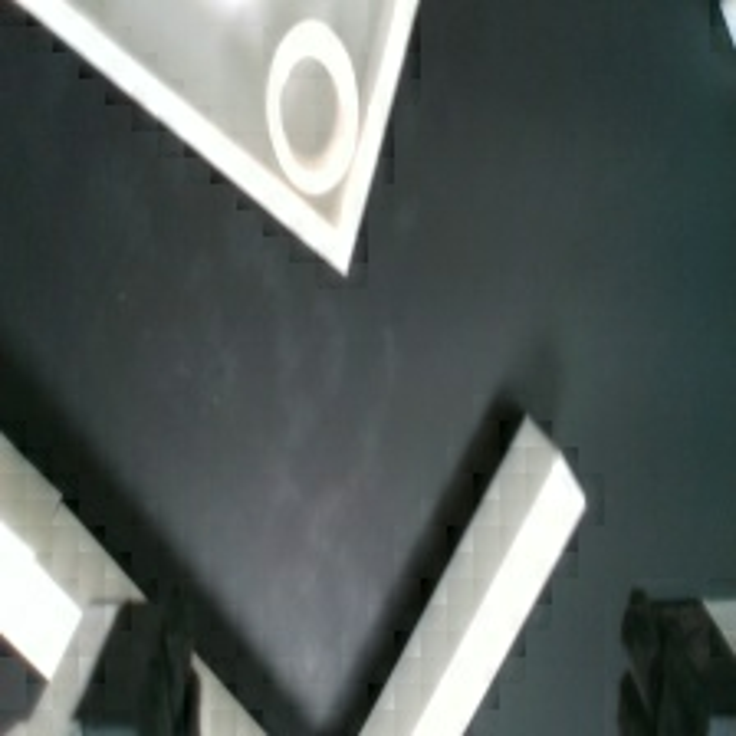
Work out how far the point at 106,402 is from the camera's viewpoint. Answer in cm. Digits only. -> 21.0
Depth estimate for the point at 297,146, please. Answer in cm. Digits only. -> 20.5
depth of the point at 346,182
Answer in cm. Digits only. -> 18.8
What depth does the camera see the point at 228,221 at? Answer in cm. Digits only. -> 20.9
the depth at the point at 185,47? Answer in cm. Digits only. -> 19.2
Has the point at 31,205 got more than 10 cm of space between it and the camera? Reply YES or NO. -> YES
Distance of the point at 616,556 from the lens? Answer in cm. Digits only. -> 28.3
